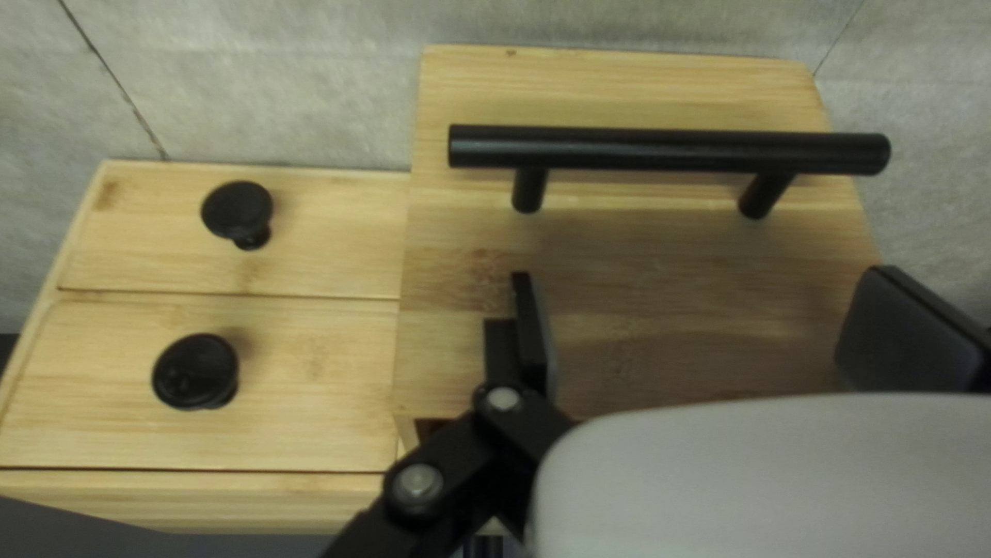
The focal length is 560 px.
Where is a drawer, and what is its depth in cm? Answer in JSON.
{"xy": [146, 248], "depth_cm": 25.8}
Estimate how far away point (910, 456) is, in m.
0.07
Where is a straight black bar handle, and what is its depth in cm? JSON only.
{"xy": [531, 150], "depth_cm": 15.2}
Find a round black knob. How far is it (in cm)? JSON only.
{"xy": [194, 374], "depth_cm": 21.1}
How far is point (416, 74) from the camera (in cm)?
24.4
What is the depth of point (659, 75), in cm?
20.4
